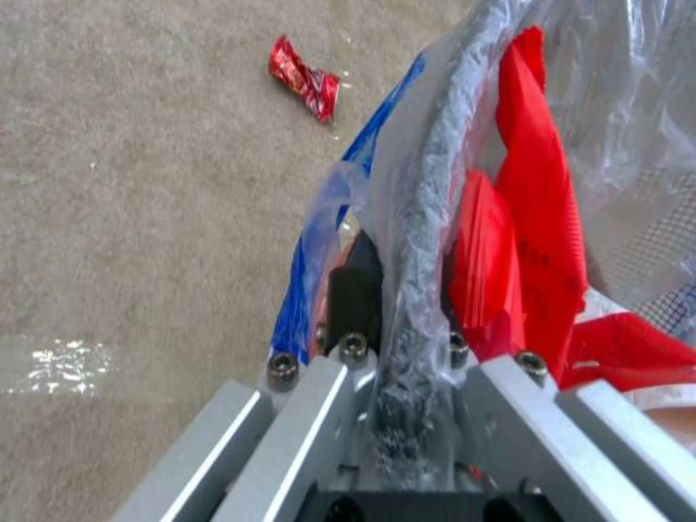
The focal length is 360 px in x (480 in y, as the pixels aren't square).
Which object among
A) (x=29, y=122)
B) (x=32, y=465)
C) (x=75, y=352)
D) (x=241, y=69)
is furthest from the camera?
(x=241, y=69)

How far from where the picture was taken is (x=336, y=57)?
641mm

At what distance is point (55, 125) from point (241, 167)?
0.22 metres

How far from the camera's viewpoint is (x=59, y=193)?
16.03 inches

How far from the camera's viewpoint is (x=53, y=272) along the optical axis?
381mm

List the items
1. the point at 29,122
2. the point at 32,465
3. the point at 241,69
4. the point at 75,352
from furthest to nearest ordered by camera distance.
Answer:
1. the point at 241,69
2. the point at 29,122
3. the point at 75,352
4. the point at 32,465

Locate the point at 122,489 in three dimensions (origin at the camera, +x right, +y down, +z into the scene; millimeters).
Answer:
(-223, 169, 346)

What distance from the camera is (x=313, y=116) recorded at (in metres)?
0.58

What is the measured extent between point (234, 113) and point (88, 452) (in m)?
0.37

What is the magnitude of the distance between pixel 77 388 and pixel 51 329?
0.182ft

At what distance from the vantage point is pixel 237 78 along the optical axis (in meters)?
0.55

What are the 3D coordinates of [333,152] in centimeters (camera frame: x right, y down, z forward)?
(-2.4, -13.0, 57.4)

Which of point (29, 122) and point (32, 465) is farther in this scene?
point (29, 122)

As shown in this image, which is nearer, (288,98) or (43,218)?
(43,218)

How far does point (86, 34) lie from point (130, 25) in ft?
0.18

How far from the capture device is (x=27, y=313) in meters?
0.36

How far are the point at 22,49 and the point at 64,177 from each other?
0.492ft

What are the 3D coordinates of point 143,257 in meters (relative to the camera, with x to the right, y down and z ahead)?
(-0.244, -0.003, 0.419)

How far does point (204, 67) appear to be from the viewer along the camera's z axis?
1.753ft

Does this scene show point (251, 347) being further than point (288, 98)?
No

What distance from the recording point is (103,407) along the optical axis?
36.1 cm

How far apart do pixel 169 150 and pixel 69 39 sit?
174 millimetres

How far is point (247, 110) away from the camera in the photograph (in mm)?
537
